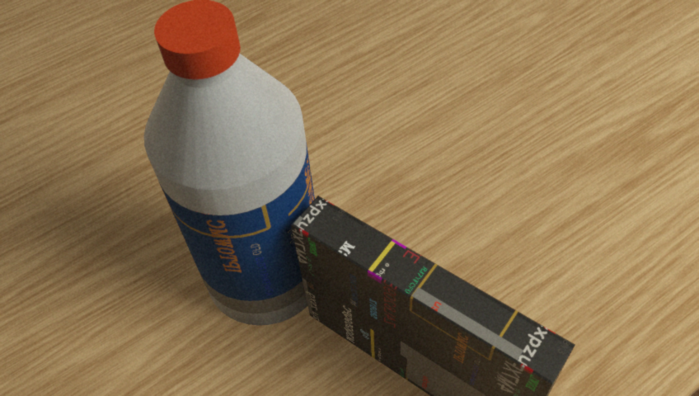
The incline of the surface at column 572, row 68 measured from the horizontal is 0 degrees.
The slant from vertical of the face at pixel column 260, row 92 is 31 degrees.
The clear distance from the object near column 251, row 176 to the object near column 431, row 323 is 0.5 centimetres.
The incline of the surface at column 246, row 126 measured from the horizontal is 60 degrees.
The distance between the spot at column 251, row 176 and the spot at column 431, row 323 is 9.8 centimetres.
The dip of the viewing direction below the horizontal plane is 54 degrees.
